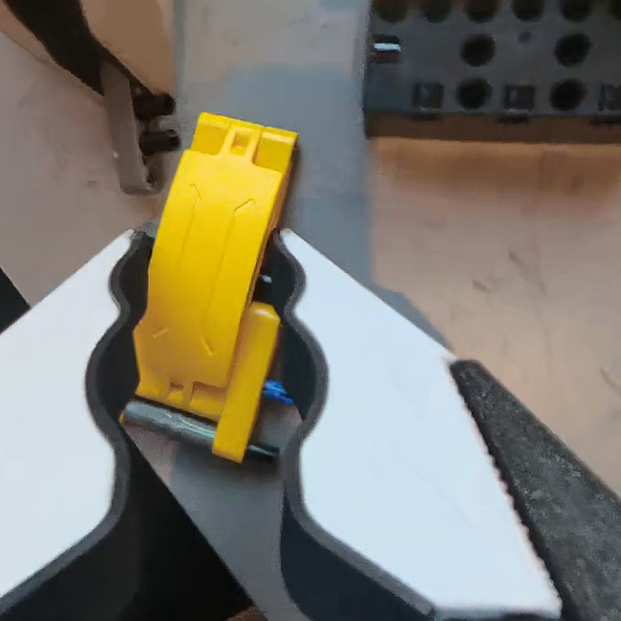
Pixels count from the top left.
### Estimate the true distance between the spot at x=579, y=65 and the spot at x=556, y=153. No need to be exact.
3 cm

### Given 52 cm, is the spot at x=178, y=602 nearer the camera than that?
yes

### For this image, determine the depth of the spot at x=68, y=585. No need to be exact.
6 cm

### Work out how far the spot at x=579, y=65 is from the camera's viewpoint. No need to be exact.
12 cm

